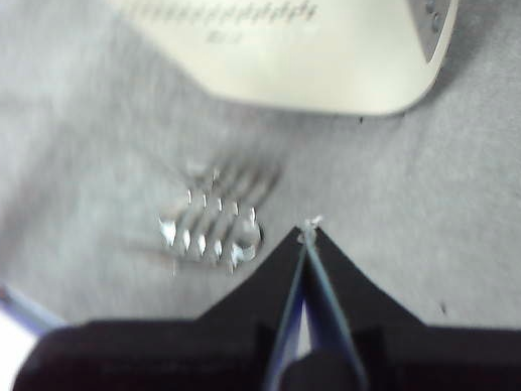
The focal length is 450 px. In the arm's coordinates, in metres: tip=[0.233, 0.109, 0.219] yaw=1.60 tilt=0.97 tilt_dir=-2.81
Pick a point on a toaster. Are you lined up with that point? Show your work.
Toaster: pixel (317, 48)
Where the gripper would land if it went straight down: (440, 338)
Offset right in the image ≈ -0.036 m
Offset up in the image ≈ 0.163 m
Image right, in the arm's axes = (cos(yaw), sin(yaw)) = (cos(1.60), sin(1.60)) = (-0.029, 1.000)
Image up, in the arm's axes = (-sin(yaw), cos(yaw)) = (-1.000, -0.029)
Move = offset right × image right + offset up × image up = -0.036 × (-0.029, 1.000) + 0.163 × (-1.000, -0.029) = (-0.162, -0.041) m
New position = tip + move = (0.233, 0.109) + (-0.162, -0.041) = (0.071, 0.068) m
Distance to move = √((-0.162)² + (-0.041)²) = 0.167 m
Lined up (within 0.02 m)? 0.167 ≥ 0.02, so no
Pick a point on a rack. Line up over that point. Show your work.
Rack: pixel (213, 220)
Where the gripper would land if it went straight down: (440, 338)
Offset right in the image ≈ -0.188 m
Offset up in the image ≈ 0.108 m
Image right, in the arm's axes = (cos(yaw), sin(yaw)) = (cos(1.60), sin(1.60)) = (-0.029, 1.000)
Image up, in the arm's axes = (-sin(yaw), cos(yaw)) = (-1.000, -0.029)
Move = offset right × image right + offset up × image up = -0.188 × (-0.029, 1.000) + 0.108 × (-1.000, -0.029) = (-0.103, -0.191) m
New position = tip + move = (0.233, 0.109) + (-0.103, -0.191) = (0.130, -0.082) m
Distance to move = √((-0.103)² + (-0.191)²) = 0.217 m
Lined up before moving (within 0.02 m)? 0.217 ≥ 0.02, so no
